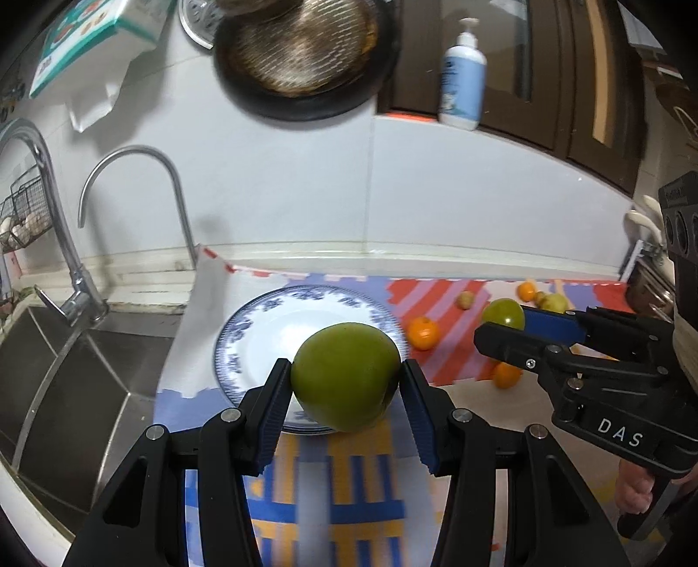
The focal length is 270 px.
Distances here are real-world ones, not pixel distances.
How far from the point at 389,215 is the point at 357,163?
0.295 ft

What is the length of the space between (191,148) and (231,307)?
235 mm

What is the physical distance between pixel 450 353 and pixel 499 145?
12.01 inches

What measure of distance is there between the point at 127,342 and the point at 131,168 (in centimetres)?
27.4

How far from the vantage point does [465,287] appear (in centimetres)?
40.7

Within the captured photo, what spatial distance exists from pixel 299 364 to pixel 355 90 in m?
0.297

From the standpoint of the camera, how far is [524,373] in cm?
27.5

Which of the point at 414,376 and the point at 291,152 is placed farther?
the point at 291,152

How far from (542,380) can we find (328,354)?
4.00 inches

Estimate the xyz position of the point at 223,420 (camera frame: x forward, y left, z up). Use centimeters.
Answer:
(7.2, 3.8, -3.9)

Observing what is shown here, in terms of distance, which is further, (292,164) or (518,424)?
(292,164)

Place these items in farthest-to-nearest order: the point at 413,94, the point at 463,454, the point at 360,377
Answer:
the point at 413,94 → the point at 360,377 → the point at 463,454

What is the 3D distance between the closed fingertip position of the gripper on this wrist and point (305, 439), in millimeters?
132

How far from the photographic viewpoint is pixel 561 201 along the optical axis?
13.54 inches

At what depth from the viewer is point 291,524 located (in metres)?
0.151

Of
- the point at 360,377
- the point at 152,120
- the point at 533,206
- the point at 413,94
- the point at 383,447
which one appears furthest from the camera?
the point at 533,206

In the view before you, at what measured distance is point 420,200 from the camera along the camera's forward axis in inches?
14.05

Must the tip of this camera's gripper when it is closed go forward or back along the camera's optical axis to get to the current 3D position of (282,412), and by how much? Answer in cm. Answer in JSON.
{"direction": "back", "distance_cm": 3.5}

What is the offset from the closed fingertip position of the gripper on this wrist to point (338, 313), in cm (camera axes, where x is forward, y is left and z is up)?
(21.7, 0.9, 1.2)

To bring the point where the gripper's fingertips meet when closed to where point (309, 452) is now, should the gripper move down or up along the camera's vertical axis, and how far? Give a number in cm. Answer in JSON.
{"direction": "down", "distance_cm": 10.3}

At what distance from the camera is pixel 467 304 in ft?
1.190

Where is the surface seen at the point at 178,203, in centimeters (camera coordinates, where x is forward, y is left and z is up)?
(24.5, 18.6, 10.3)

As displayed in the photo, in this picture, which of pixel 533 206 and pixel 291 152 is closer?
pixel 291 152

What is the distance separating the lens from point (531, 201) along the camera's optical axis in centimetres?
35.0

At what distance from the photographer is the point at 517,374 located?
24.9cm

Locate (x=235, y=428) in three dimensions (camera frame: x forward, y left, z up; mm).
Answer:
(70, 33, -40)

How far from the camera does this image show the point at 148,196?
31.9cm
